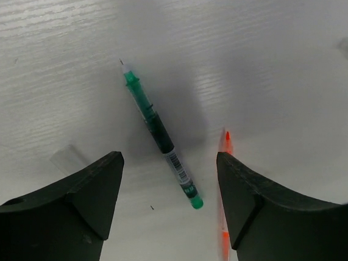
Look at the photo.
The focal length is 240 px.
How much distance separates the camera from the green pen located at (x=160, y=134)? 0.156 m
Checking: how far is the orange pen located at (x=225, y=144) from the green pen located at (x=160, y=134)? 0.049 m
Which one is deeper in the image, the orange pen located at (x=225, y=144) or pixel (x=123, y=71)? the orange pen located at (x=225, y=144)
